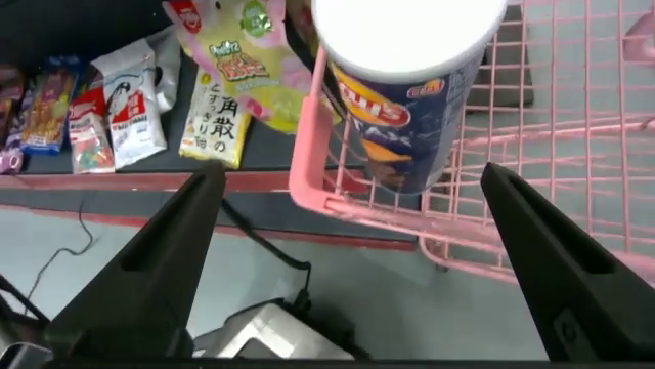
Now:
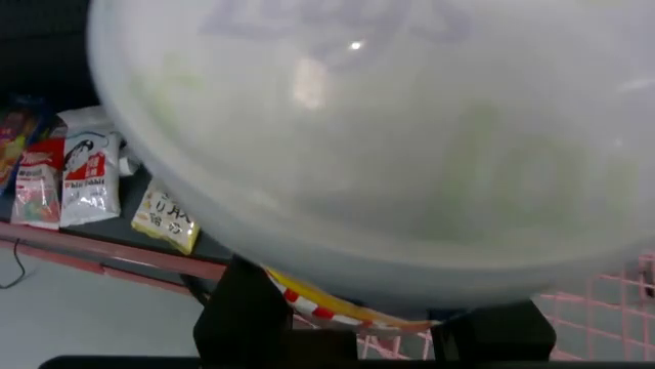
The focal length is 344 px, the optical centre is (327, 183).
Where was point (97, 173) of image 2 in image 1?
[139, 111]
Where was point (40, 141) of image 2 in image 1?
[81, 96]
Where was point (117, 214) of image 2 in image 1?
[164, 147]
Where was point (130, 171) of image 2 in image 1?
[168, 105]
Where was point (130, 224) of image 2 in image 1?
[178, 153]
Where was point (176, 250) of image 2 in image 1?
[226, 167]
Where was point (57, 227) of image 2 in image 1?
[114, 170]
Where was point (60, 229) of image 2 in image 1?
[117, 171]
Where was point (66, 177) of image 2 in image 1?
[112, 121]
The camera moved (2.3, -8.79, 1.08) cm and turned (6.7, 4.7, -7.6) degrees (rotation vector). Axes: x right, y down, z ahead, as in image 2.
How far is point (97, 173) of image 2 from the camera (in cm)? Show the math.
Same point in image 1: (139, 111)
Lens distortion: small
With the camera's turn undone = (139, 111) rotated by (-6.7, -4.7, 7.6) degrees = (114, 123)
Disparity in y = 123 - 173 = -50 px
Pixels from centre = 123 - 183 = -60 px
Depth = (focal length * move down - pixels from centre * move ahead) / disparity = (344 * (-8.79) - (-60) * 1.08) / (-50) = (-3023.76 - (-64.8)) / (-50) = -2958.96 / (-50) = 59.2 cm
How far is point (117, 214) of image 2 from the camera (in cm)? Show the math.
Same point in image 1: (164, 147)
Lens distortion: small
With the camera's turn undone = (164, 147) rotated by (-6.7, -4.7, 7.6) degrees = (134, 163)
Disparity in y = 163 - 214 = -51 px
Pixels from centre = 163 - 183 = -20 px
Depth = (focal length * move down - pixels from centre * move ahead) / disparity = (344 * (-8.79) - (-20) * 1.08) / (-51) = (-3023.76 - (-21.6)) / (-51) = -3002.16 / (-51) = 58.9 cm
